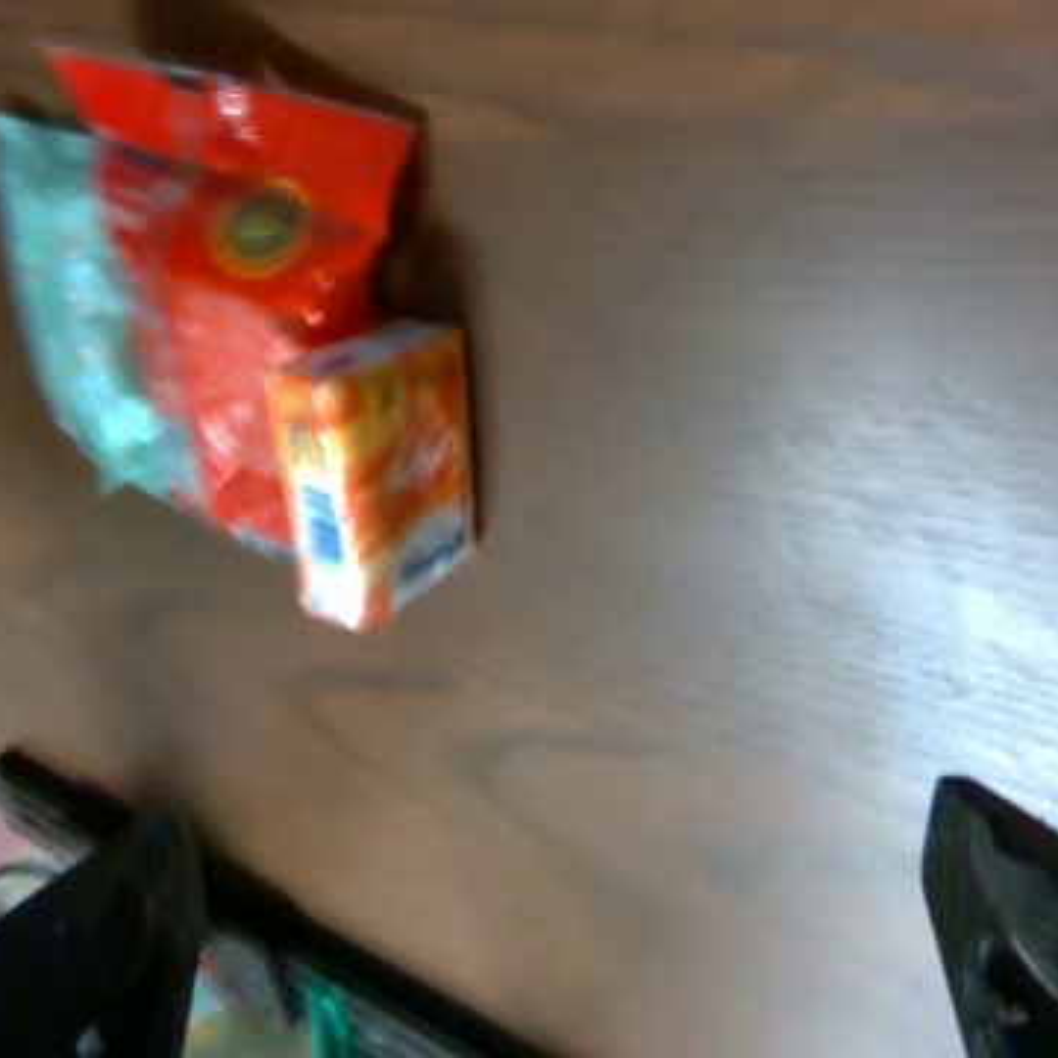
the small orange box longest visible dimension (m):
0.08
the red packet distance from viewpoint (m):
0.26
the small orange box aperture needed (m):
0.05
